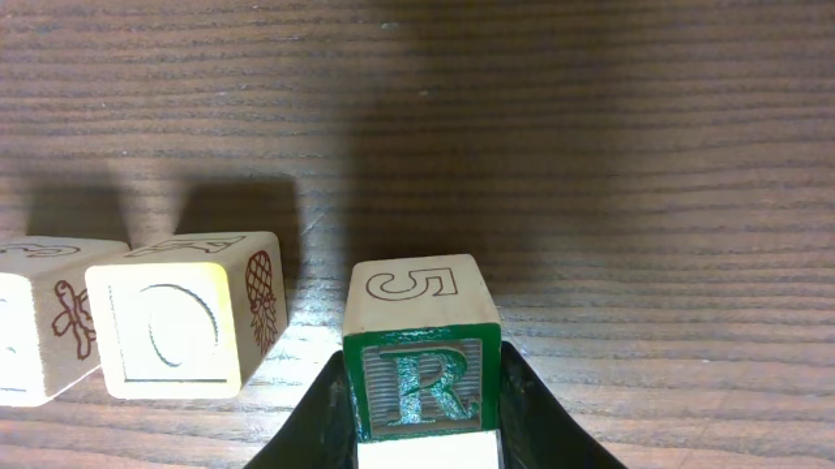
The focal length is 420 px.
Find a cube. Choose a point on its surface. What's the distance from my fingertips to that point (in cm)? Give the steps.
Where the fingertips would meet: pixel (412, 387), depth ≈ 9.5 cm
Cube: pixel (422, 332), depth ≈ 7.6 cm
Forward = object depth − fingertip depth = 7.6 − 9.5 = -1.9 cm
Right of the fingertips ≈ 0.2 cm
Down from the fingertips ≈ -1.7 cm
Distance = √(forward² + right² + down²) = √((-1.9)² + 0.2² + (-1.7)²) = 2.6 cm
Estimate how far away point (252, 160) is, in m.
0.107
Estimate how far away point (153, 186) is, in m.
0.109
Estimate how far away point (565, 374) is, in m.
0.115
